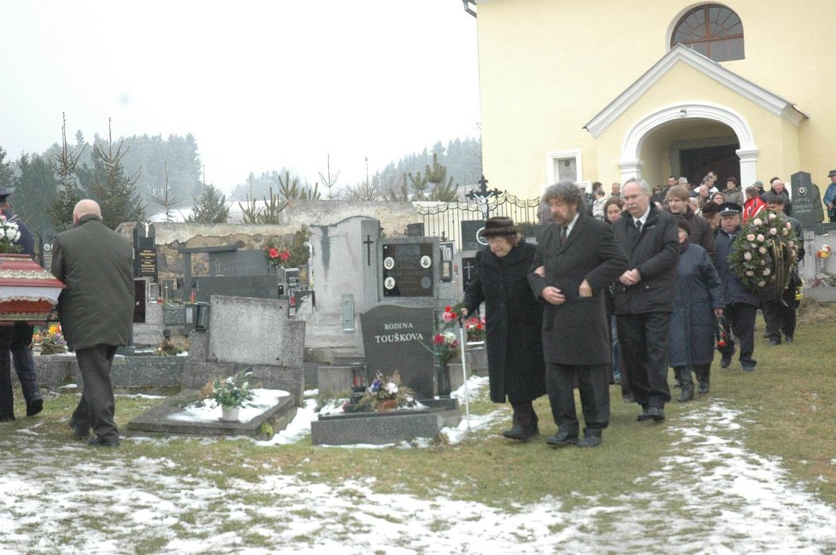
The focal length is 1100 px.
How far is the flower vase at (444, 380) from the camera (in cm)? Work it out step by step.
Opposite edges: (442, 364), (445, 396)
True span ~ 31.8 cm
Span in the image = sqrt((445 - 442)**2 + (396 - 364)**2) = 32 px
Depth = focal length * true span / span in the image = 1100 * 31.8 / 32 = 1093.1 cm
